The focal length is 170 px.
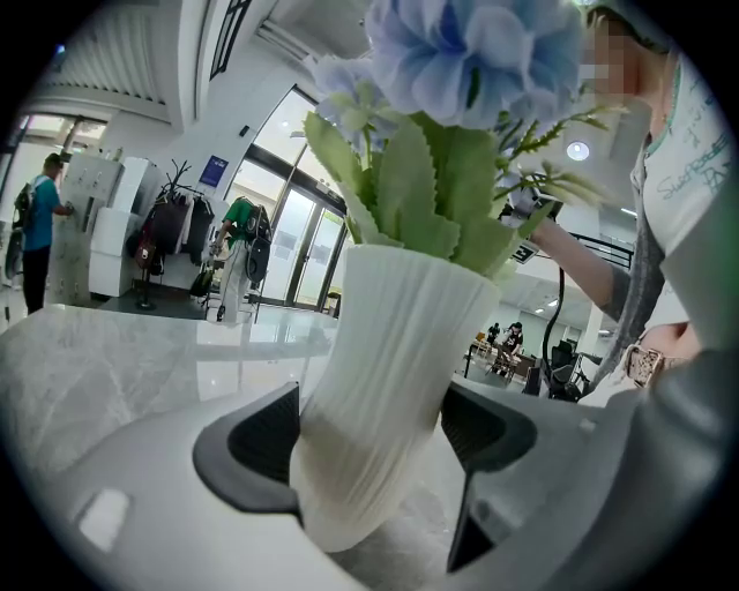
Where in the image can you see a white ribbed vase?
(387, 381)

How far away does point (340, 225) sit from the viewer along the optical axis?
3.825 m

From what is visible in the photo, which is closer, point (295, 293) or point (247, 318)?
point (247, 318)

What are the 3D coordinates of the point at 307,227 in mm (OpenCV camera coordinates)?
(-1292, -1428, 3319)

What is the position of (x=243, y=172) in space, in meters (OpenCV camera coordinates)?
(-2.148, -2.108, 2.166)

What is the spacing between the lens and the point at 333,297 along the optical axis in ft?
13.290

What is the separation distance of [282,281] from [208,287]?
1.512 metres

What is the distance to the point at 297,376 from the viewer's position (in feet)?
1.085

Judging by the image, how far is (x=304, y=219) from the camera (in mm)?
3226

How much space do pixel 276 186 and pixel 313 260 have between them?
1.643 m

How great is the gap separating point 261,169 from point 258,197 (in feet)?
1.763

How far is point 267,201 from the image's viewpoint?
8.664 ft

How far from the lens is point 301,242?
333.1 cm

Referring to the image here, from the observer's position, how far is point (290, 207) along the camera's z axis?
2.957m

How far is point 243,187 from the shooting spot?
7.450 ft

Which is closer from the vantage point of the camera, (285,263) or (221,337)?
(221,337)

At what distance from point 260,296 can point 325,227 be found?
2.131 meters
